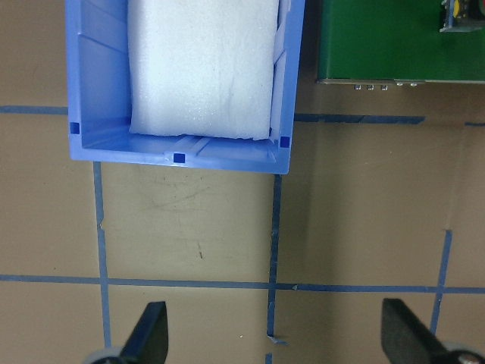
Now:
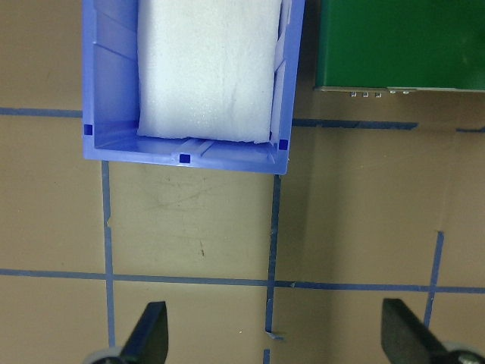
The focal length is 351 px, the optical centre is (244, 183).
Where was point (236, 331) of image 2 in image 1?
[236, 335]
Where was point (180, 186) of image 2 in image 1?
[176, 185]
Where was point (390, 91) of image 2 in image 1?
[397, 83]
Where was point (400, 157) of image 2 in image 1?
[407, 153]
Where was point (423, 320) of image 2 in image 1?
[428, 321]
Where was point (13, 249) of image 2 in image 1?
[2, 254]
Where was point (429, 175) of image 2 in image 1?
[437, 171]
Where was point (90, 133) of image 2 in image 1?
[77, 131]
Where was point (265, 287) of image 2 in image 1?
[266, 290]
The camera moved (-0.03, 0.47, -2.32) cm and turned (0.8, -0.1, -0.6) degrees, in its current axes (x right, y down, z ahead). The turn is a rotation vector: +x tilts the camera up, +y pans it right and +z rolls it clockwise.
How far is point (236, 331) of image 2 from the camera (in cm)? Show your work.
In image 1: (236, 335)
Lens distortion: small
Corrected for the turn = (236, 335) rotated by (-0.8, 0.1, 0.6) degrees = (235, 341)
Parallax in y = 341 - 331 = 10 px
Pixels from centre = 341 - 183 = 158 px
Depth = (focal length * move down - pixels from centre * move ahead) / parallax = (351 * 0.47 - 158 * (-2.32)) / 10 = (164.97 - (-366.56)) / 10 = 531.53 / 10 = 53.2 cm
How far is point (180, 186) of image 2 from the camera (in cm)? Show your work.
In image 1: (176, 185)
Lens distortion: small
Corrected for the turn = (176, 185) rotated by (-0.8, 0.1, 0.6) degrees = (177, 189)
Parallax in x = 177 - 180 = -3 px, too small to triangulate
Depth by eye ≈ 49.2 cm
